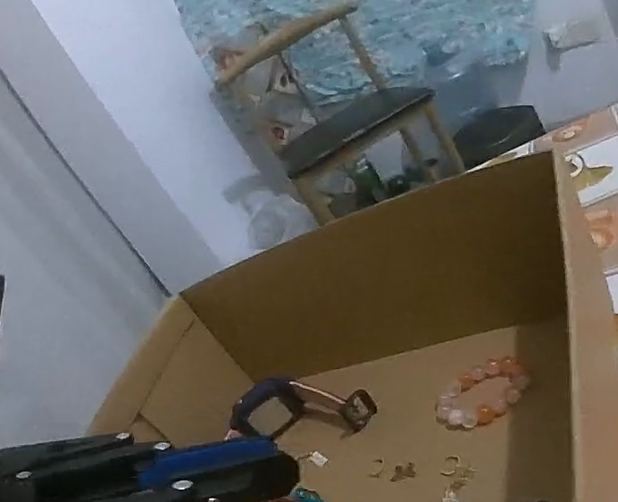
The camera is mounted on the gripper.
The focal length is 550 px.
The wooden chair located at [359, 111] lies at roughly 1.46 metres from the camera.
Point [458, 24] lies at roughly 1.66 metres from the camera.
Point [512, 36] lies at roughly 1.60 metres from the camera.
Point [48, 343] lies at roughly 1.42 metres from the camera.
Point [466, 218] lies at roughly 0.31 metres from the camera.
